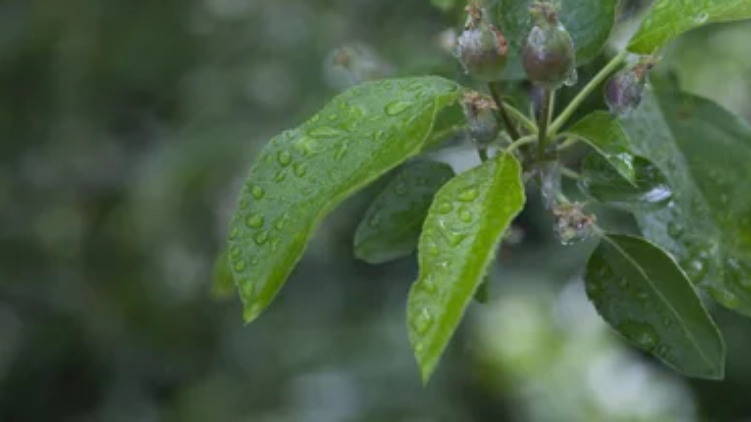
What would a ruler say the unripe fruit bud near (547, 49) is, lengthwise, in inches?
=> 0.6 in.
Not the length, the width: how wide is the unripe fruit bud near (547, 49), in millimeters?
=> 10 mm.
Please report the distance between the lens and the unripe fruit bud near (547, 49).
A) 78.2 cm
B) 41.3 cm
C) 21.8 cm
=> B
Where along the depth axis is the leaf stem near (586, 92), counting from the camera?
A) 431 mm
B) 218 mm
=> A
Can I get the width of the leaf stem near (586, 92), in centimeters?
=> 0.2 cm.
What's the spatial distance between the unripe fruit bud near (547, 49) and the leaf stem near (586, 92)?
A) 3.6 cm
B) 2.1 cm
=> B
